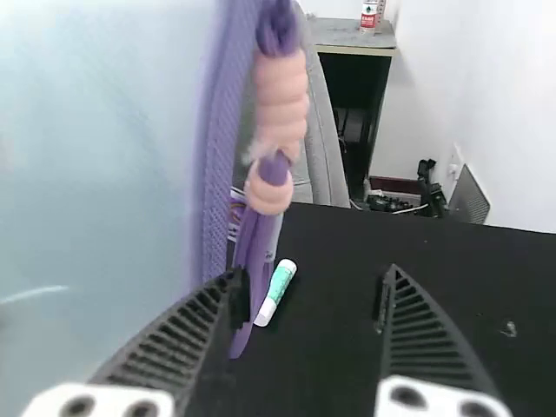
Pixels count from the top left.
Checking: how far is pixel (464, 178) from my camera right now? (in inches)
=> around 53.8in
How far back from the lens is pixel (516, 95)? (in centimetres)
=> around 109.4cm
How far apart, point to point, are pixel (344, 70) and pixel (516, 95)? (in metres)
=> around 0.801m
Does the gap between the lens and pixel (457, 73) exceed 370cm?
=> nope
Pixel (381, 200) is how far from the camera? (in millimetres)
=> around 1712mm
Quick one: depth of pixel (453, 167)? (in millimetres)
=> around 1480mm
